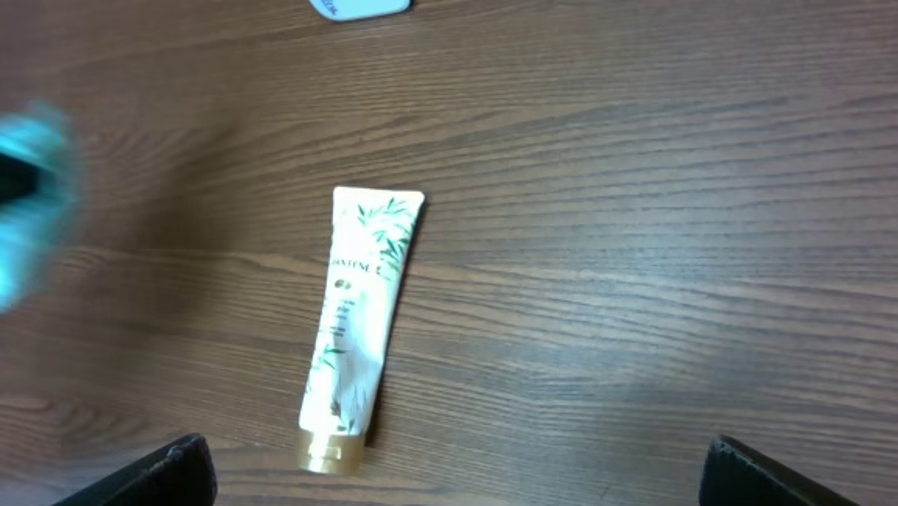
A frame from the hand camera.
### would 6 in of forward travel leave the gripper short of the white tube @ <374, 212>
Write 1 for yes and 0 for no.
1

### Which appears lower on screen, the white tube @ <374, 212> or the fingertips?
The fingertips.

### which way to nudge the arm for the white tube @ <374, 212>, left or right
Left.

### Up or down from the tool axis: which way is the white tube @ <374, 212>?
Down.

